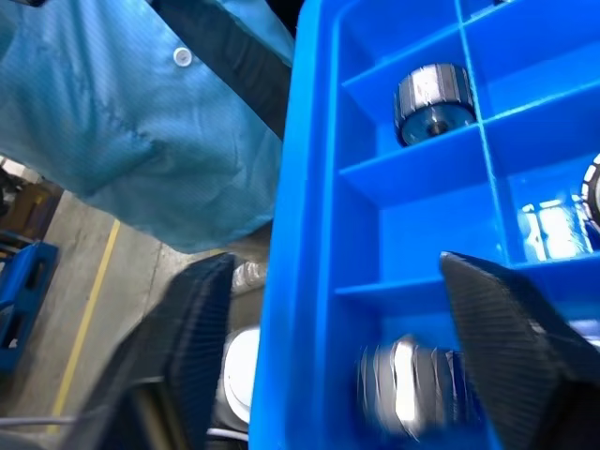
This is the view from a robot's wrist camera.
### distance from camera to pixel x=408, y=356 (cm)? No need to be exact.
approximately 11 cm

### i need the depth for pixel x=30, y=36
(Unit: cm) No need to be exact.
approximately 30 cm

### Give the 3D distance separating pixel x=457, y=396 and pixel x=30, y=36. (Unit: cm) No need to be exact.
approximately 39 cm

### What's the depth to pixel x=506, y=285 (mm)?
approximately 76 mm

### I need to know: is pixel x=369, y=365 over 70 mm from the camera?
yes

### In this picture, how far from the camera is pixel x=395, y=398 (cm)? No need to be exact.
approximately 11 cm

